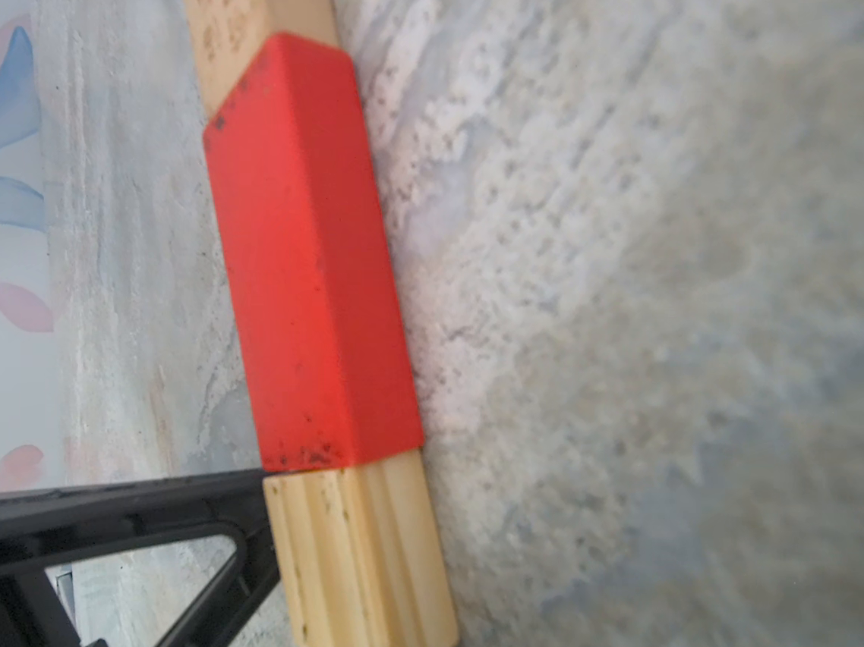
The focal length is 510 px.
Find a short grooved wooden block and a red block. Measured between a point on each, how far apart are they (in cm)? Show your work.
Short grooved wooden block: pixel (356, 535), depth ≈ 7.4 cm
Red block: pixel (290, 168), depth ≈ 7.4 cm
Gap across the image ≈ 5.1 cm
Depth gap = 7.4 - 7.4 = 0.0 cm
Total distance = √(gap across the image² + depth gap²) = √(5.1² + 0.0²) = 5.1 cm
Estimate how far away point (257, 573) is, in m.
0.100
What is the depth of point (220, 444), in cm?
14.2
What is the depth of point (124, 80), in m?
0.164
